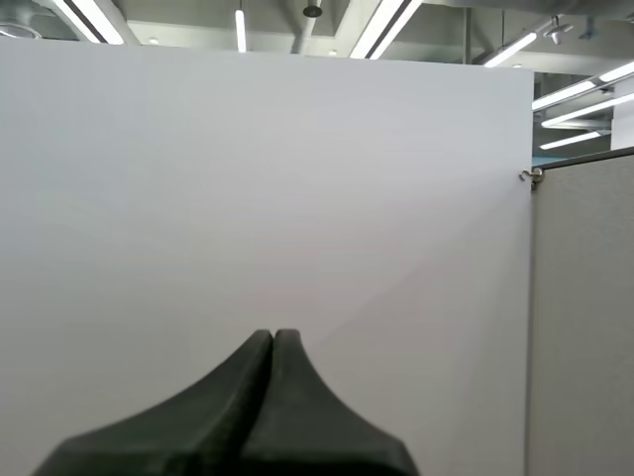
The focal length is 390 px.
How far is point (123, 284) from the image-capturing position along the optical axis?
1.597 ft

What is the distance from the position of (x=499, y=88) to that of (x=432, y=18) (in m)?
4.216

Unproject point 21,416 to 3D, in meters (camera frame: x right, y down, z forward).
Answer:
(-0.377, 0.221, 0.482)

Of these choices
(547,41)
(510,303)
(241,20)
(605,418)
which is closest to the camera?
(605,418)

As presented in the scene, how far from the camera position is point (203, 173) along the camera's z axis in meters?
0.493

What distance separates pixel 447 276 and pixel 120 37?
3.163 meters

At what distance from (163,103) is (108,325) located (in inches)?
11.47

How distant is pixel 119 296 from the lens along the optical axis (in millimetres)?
487

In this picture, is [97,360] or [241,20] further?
[241,20]

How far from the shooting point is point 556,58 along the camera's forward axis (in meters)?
3.917

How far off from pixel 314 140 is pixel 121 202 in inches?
10.21

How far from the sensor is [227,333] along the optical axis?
50.9 cm

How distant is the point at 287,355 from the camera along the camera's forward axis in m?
0.098

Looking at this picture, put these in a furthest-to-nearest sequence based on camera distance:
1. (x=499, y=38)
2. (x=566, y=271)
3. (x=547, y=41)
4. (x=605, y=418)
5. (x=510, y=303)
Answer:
1. (x=499, y=38)
2. (x=547, y=41)
3. (x=510, y=303)
4. (x=566, y=271)
5. (x=605, y=418)

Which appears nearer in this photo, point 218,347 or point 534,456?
point 218,347

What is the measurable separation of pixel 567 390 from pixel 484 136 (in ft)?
1.215

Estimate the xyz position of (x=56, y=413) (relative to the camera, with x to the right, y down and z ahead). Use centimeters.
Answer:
(-33.6, 21.9, 48.7)

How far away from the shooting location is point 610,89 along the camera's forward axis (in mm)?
4197

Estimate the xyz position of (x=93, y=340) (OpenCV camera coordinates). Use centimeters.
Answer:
(-28.9, 12.6, 48.7)

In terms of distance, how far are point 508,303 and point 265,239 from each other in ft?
1.212

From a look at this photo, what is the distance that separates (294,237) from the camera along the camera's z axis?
514 millimetres

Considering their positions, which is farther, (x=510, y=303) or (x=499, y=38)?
(x=499, y=38)

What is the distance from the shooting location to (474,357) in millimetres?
563
